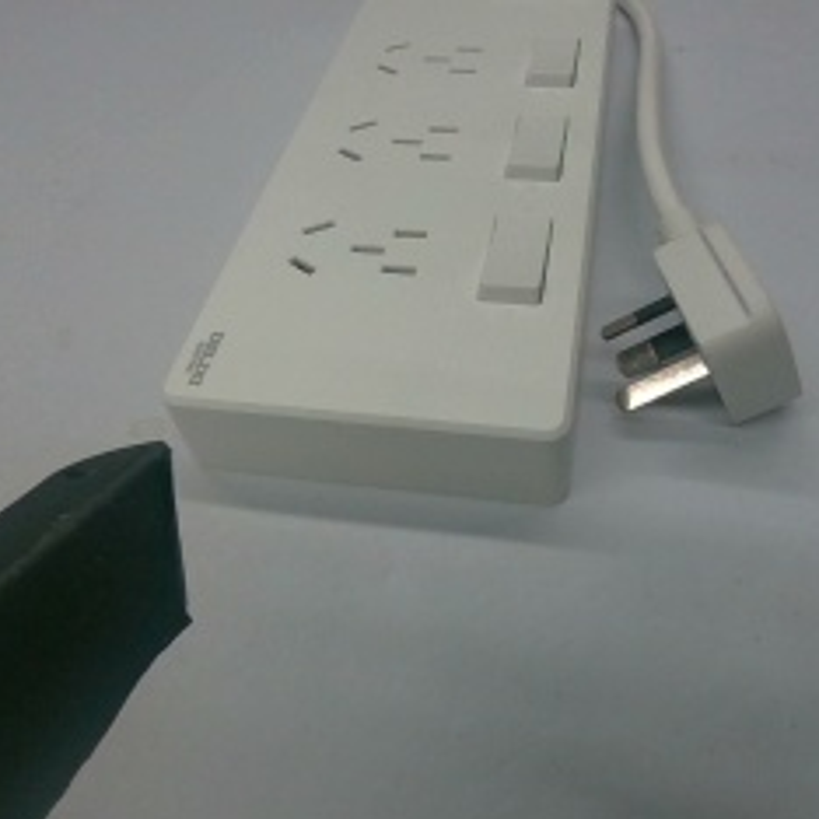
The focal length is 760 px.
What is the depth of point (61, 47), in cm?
30.4
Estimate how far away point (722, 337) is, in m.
0.149
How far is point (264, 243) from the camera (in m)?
0.184
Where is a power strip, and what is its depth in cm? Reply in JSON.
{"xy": [376, 369], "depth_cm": 15.8}
